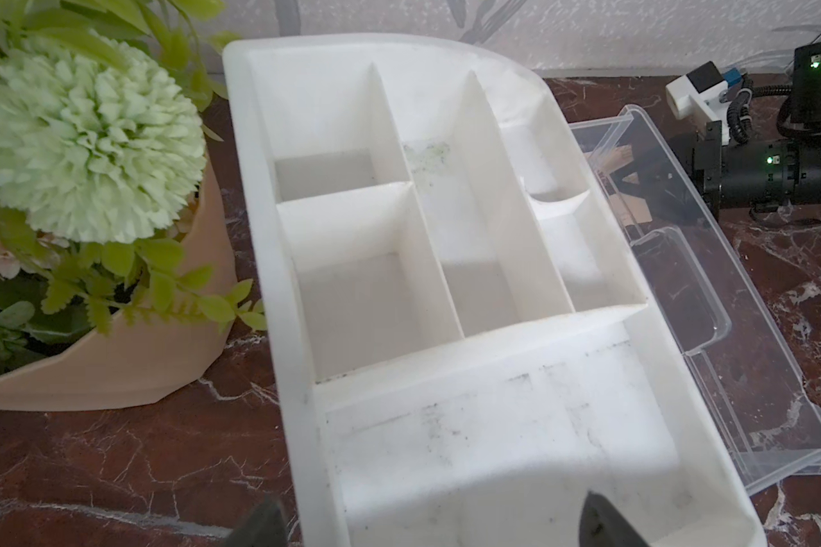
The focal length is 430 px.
- fingertip distance (the white organiser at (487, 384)): 4 inches
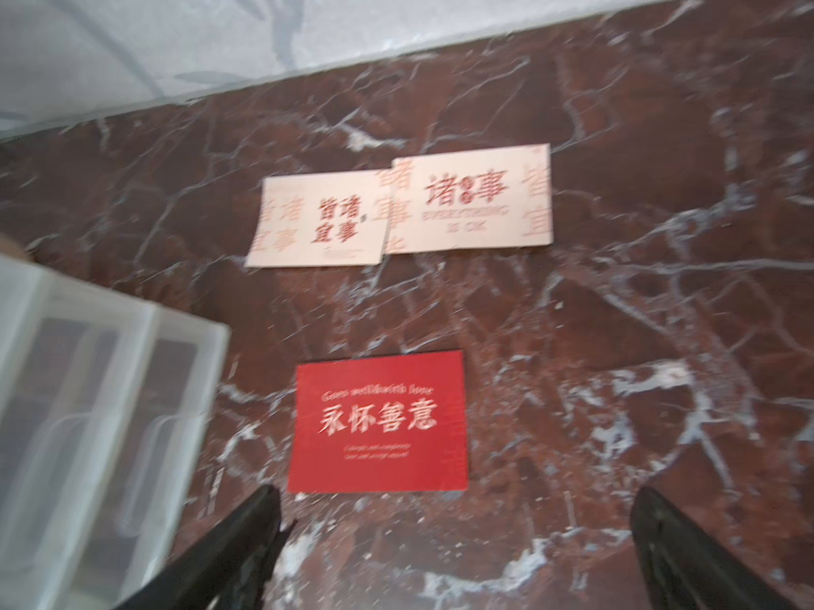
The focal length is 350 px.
- fingertip distance (the red card): 8 inches
